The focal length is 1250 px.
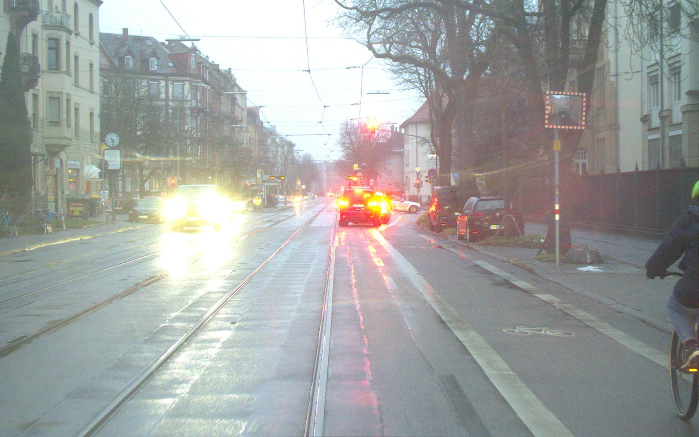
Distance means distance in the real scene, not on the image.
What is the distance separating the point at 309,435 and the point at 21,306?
9.72m

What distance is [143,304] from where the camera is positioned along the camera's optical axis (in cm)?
1689

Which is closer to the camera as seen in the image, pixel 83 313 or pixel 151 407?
pixel 151 407

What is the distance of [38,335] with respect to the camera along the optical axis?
528 inches

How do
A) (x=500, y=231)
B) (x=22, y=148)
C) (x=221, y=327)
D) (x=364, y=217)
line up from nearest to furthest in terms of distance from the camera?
1. (x=221, y=327)
2. (x=500, y=231)
3. (x=22, y=148)
4. (x=364, y=217)

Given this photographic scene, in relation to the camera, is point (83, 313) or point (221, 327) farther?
point (83, 313)

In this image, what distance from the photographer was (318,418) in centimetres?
850

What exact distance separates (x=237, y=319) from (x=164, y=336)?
5.42 ft

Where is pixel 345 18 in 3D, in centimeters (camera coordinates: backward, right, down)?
(-4652, -6, -725)

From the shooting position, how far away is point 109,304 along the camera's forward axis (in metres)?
17.0

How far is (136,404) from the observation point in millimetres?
9047

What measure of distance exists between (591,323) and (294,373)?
5.85 meters

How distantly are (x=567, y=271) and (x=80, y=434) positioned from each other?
665 inches

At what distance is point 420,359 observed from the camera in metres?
11.5

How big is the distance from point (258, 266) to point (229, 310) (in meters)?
8.95

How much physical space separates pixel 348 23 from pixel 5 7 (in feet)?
77.9

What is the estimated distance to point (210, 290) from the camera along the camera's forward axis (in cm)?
1865

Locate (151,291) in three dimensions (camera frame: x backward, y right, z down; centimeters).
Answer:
(-1885, -295, 116)

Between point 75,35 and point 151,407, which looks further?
point 75,35

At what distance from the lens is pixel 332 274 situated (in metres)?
22.5

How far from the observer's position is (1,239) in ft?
125

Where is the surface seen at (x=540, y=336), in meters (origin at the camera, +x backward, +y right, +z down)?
(-13.53, 2.09, 1.31)

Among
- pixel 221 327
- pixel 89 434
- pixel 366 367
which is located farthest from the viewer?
pixel 221 327
